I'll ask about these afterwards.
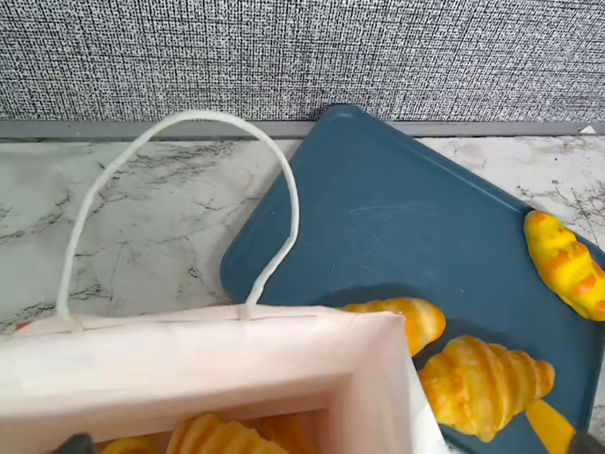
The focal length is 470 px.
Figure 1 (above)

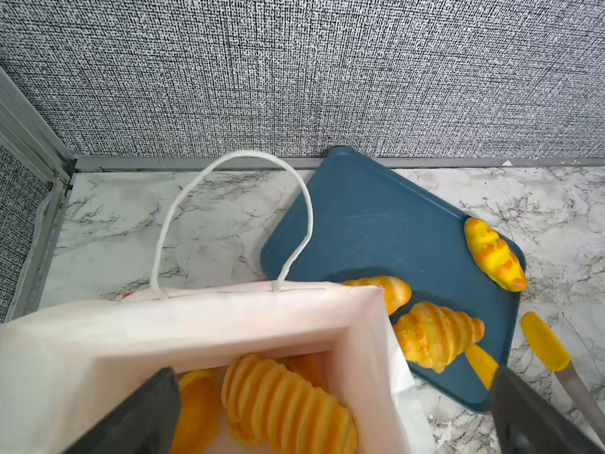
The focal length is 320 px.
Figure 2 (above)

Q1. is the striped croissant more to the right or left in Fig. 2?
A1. Right

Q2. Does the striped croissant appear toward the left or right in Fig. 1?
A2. Right

